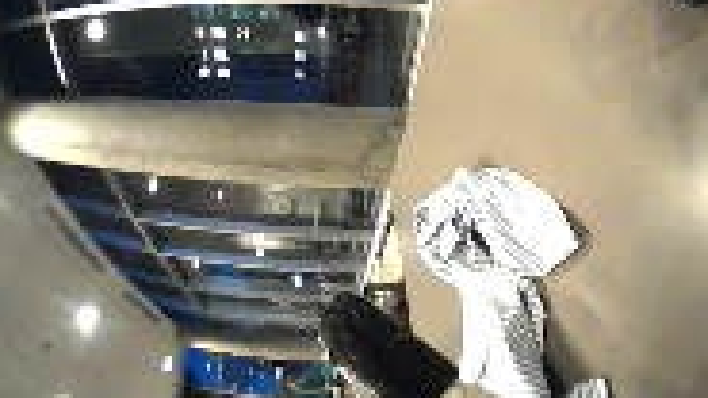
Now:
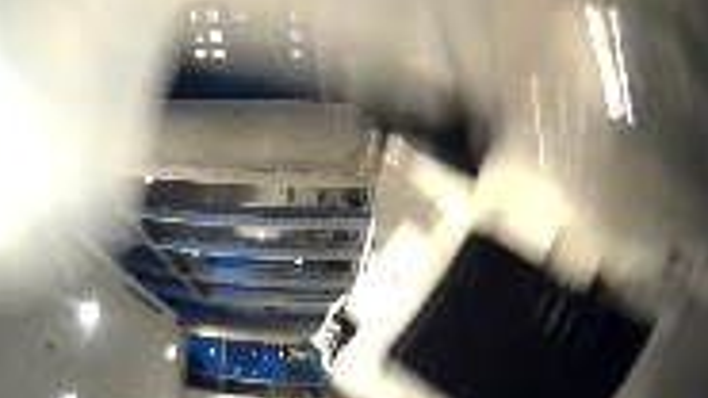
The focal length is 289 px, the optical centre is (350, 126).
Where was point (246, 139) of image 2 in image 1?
[260, 137]
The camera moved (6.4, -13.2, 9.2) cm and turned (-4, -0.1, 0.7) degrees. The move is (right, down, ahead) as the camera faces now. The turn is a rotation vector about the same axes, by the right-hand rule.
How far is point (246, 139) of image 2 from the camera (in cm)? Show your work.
In image 1: (260, 137)
Lens distortion: small
Without the rotation = (260, 137) rotated by (4, 0.1, -0.7) degrees = (261, 118)
Parallax in y = 118 - 139 = -21 px
Pixels from centre = 118 - 126 = -8 px
Depth = (focal length × move down - pixels from centre × move ahead) / parallax = (289 × (-13.2) - (-8) × 9.2) / (-21) = (-3814.8 - (-73.6)) / (-21) = -3741.2 / (-21) = 178.2 cm
